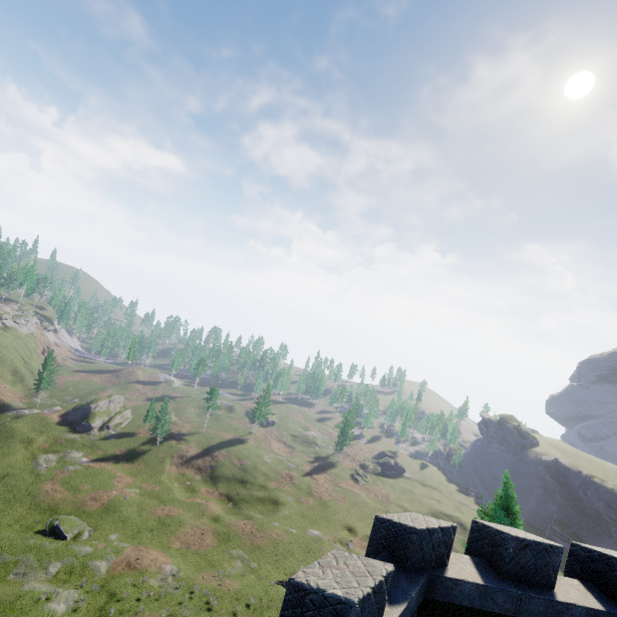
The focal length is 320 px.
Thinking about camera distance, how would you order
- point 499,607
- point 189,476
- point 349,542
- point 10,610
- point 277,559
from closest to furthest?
point 499,607 < point 10,610 < point 277,559 < point 349,542 < point 189,476

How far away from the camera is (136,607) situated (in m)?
28.0

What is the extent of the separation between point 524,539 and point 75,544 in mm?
47055

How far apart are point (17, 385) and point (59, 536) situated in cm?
5536

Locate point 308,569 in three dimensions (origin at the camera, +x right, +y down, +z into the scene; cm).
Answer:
(-1, 464, 558)

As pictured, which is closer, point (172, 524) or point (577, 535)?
point (172, 524)

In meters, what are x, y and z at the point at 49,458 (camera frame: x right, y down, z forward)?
(-44.96, 26.12, 54.17)

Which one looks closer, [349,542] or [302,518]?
[349,542]

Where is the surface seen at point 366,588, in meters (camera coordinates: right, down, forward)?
(0.89, 4.37, 4.90)

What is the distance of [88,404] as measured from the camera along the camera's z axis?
6808 centimetres

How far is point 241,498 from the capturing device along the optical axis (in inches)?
2332

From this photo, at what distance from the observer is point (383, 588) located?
530 cm

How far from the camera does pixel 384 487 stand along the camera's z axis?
249 feet

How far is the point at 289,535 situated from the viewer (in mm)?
48710

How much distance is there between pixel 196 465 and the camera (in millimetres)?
66945

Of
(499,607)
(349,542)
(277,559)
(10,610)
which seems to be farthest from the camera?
(349,542)

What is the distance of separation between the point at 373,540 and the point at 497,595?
283 cm

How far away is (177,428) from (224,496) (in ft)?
79.1

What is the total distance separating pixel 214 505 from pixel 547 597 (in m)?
59.3

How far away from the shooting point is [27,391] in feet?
245

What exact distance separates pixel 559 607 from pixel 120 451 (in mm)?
72714

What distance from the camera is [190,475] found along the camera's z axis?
64.1 m

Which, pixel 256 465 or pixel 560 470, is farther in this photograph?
pixel 560 470
